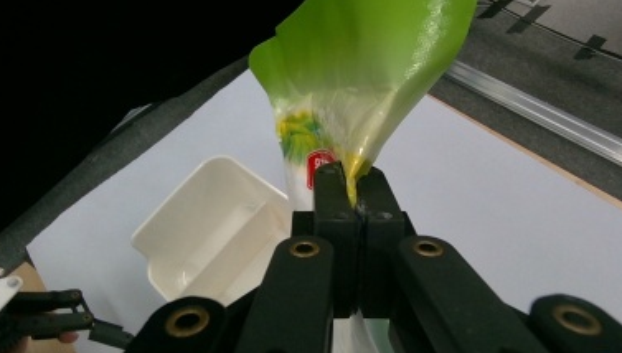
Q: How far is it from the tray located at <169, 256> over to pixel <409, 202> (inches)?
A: approx 10.5 in
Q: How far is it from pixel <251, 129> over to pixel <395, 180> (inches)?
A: approx 8.3 in
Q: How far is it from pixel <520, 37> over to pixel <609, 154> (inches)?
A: approx 23.5 in
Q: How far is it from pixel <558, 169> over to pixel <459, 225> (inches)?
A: approx 5.6 in
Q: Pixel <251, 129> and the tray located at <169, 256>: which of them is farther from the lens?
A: Pixel <251, 129> is further away.
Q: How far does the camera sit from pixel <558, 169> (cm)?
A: About 39.9 cm.
